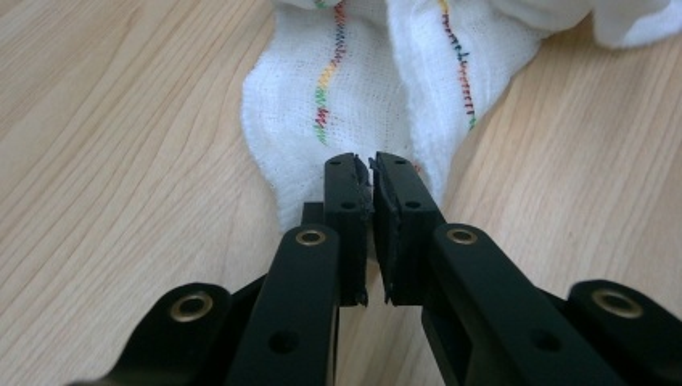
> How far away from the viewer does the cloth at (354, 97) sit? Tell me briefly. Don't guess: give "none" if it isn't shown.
121 mm from the camera.
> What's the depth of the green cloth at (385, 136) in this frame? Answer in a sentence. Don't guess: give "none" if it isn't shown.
none
